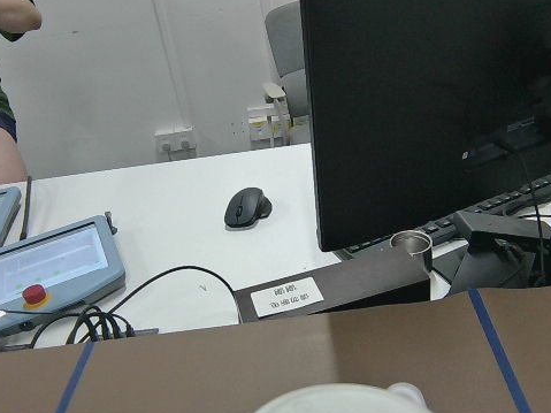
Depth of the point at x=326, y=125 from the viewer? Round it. 50 cm.
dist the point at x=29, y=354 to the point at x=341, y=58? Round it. 43 cm.
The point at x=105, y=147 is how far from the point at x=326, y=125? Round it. 218 cm.
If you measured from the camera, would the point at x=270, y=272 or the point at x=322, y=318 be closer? The point at x=322, y=318.
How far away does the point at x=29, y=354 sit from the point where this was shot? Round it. 56 cm.
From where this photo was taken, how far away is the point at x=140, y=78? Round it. 235 cm.
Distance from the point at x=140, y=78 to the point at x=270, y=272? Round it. 178 cm.
